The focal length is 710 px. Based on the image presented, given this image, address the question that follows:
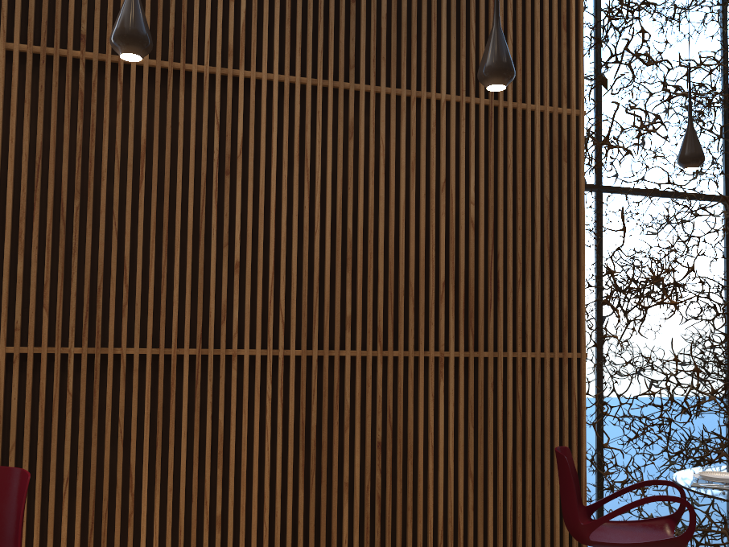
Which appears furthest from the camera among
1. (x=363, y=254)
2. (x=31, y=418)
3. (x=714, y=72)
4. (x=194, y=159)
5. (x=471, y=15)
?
(x=714, y=72)

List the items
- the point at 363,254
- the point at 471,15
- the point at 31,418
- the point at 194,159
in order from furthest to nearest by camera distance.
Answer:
the point at 471,15 > the point at 363,254 > the point at 194,159 > the point at 31,418

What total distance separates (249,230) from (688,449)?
13.3 ft

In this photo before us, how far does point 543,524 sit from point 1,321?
405cm

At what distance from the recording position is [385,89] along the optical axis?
526 centimetres

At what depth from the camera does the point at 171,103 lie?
4805 mm

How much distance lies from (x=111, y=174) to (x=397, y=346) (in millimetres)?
2274

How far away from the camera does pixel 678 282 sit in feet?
20.9

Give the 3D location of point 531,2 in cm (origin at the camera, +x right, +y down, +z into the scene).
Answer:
(132, -214, 572)

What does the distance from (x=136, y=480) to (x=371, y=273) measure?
209cm

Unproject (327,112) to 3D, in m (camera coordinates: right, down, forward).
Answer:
(-0.26, -1.15, 5.12)

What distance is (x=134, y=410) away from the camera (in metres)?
4.56

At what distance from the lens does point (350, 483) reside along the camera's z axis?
16.3 feet

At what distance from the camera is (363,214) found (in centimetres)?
517

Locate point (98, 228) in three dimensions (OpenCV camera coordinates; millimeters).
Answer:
(-1731, -290, 4649)

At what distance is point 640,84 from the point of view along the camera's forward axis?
634 centimetres

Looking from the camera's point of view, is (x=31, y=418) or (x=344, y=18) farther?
(x=344, y=18)

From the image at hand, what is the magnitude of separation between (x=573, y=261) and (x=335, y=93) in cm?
222

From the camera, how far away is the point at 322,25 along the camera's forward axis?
515 cm

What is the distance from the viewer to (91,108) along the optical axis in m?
4.66

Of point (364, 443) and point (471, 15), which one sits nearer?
point (364, 443)

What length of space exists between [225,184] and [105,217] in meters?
0.81

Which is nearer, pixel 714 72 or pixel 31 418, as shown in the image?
pixel 31 418
